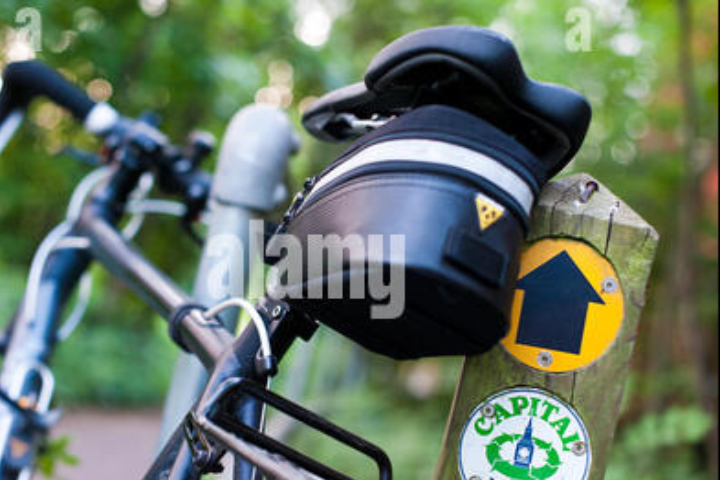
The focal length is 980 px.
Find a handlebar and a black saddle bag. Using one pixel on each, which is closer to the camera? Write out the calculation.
Handlebar: at (90, 116), depth ≈ 99.7 cm
Black saddle bag: at (413, 237), depth ≈ 53.7 cm
Compare the depths: 53.7 < 99.7
Answer: black saddle bag
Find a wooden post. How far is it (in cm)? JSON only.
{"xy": [546, 376], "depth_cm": 61.8}
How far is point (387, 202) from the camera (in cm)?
55.1
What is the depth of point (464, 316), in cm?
55.4
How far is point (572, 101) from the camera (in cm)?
57.3
